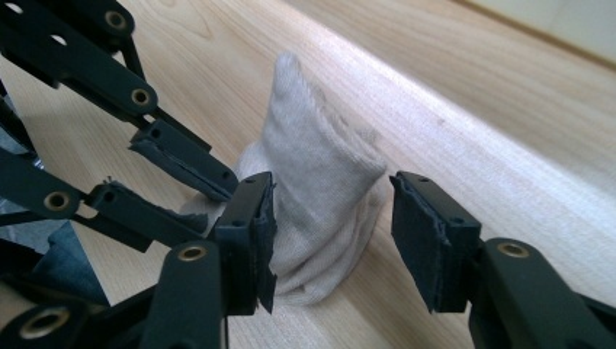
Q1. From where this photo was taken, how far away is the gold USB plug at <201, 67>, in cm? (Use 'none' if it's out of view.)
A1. none

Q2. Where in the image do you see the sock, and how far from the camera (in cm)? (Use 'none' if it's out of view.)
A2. <320, 189>, 8.5cm

